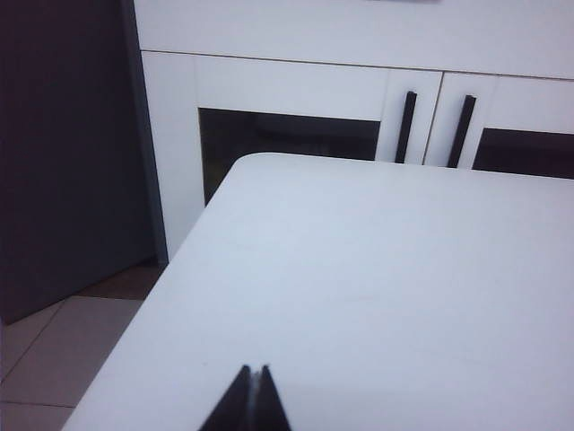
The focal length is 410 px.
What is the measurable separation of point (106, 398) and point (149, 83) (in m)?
0.462

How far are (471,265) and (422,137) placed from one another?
0.900 ft

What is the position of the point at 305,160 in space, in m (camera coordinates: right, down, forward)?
(0.015, -0.077, 0.553)

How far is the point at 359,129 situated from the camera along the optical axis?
1.916ft

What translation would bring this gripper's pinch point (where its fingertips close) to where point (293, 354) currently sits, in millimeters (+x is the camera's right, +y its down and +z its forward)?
(9, 50, 166)

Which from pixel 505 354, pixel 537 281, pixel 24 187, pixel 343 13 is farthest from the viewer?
pixel 24 187

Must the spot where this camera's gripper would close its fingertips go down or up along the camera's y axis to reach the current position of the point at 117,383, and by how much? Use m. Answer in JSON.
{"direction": "down", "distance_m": 0.059}

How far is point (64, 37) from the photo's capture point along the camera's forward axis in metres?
1.050

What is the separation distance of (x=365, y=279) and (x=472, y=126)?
349mm

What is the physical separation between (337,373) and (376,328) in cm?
4.9

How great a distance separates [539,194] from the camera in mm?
490

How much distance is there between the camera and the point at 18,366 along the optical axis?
1.171m

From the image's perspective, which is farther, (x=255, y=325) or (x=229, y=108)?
(x=229, y=108)

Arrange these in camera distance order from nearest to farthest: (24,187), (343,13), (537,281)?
(537,281) < (343,13) < (24,187)

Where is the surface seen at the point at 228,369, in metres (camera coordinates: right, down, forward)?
(-0.040, 0.093, 0.249)

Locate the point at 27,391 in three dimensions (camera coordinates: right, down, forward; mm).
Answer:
(-725, 473, 1104)

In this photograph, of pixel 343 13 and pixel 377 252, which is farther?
pixel 343 13

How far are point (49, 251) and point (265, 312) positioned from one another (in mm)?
1223

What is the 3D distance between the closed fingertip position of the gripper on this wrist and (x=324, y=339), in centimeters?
18.6

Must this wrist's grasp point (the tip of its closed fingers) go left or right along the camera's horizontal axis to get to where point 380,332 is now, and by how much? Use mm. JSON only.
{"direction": "right", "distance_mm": 68}

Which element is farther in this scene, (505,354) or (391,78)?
(391,78)

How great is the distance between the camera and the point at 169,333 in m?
0.272

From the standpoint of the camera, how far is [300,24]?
0.521 metres

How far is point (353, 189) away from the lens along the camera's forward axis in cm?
48.0

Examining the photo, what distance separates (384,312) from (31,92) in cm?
110.9

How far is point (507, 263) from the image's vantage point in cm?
36.0

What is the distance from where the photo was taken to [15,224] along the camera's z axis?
1137 mm
